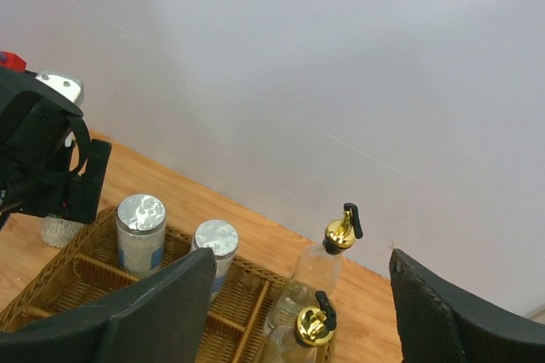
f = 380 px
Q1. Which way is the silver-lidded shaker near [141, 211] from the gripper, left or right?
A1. left

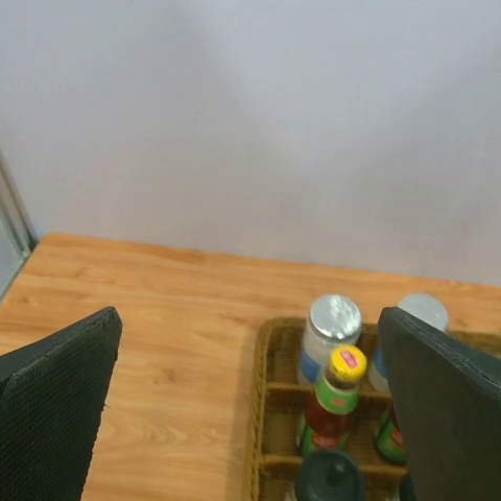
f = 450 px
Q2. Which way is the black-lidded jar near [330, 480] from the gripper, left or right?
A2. right

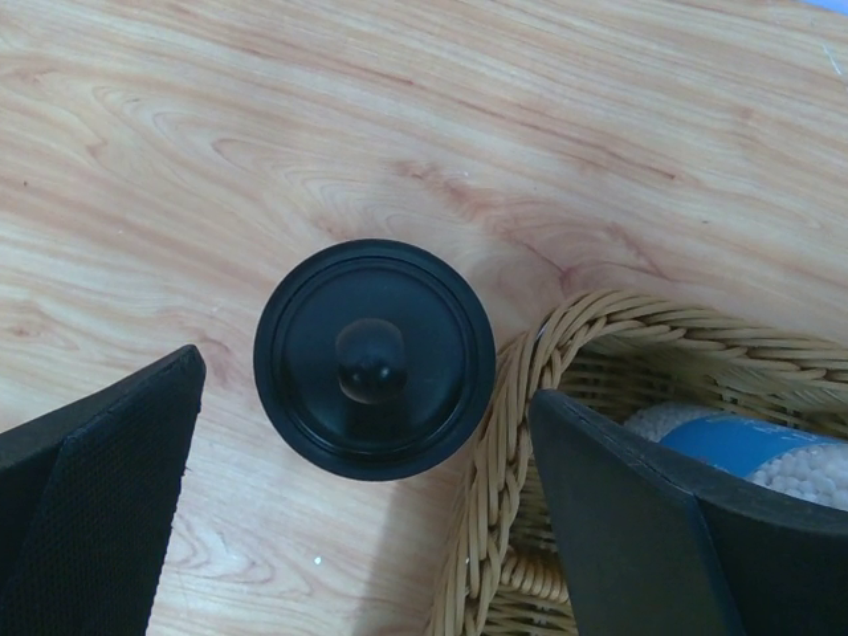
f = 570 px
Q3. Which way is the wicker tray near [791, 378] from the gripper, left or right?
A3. right

